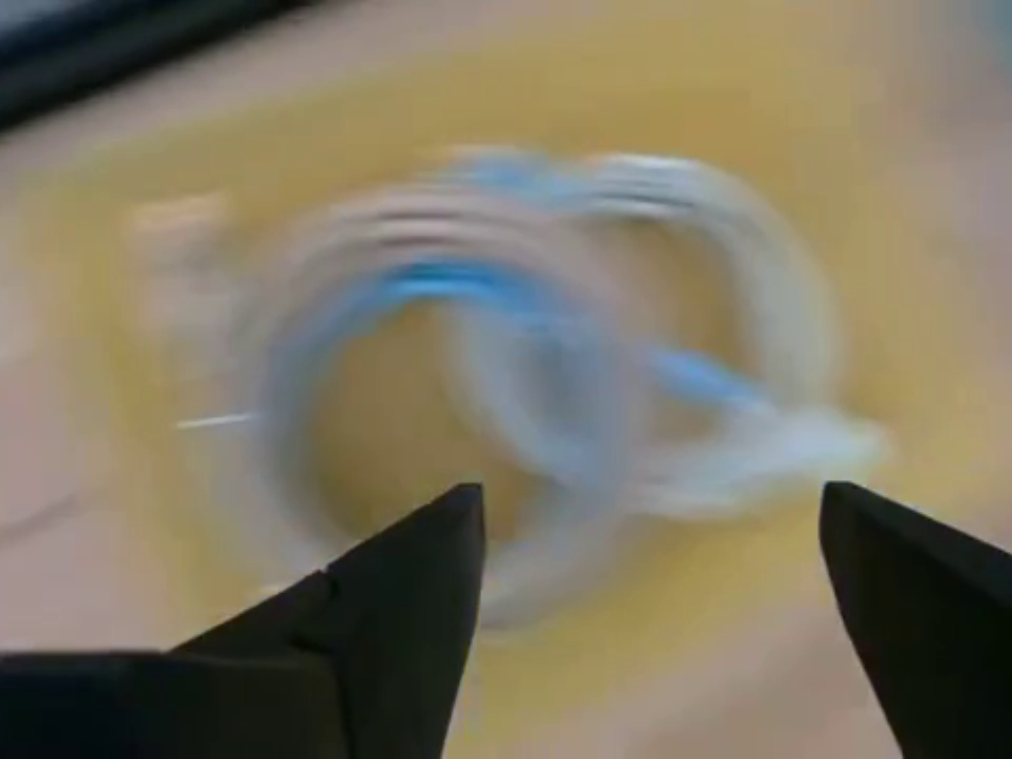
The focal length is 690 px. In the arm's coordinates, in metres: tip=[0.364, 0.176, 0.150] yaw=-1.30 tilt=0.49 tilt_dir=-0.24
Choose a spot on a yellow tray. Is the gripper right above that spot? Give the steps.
Yellow tray: pixel (715, 81)
Going straight down, the gripper lands at: (519, 469)
Error right in the image ≈ 0.073 m
Error up in the image ≈ 0.149 m
Image right, in the arm's axes = (cos(yaw), sin(yaw)) = (cos(-1.30), sin(-1.30)) = (0.267, -0.964)
Image up, in the arm's axes = (-sin(yaw), cos(yaw)) = (0.964, 0.267)
Move = error right * image right + error up * image up = 0.073 * (0.267, -0.964) + 0.149 * (0.964, 0.267) = (0.163, -0.031) m
Goal = tip + move = (0.364, 0.176) + (0.163, -0.031) = (0.527, 0.145) m
Length of the move = sqrt(0.163^2 + (-0.031)^2) = 0.166 m
Lined up (within 0.02 m)? 0.166 >= 0.02, so no
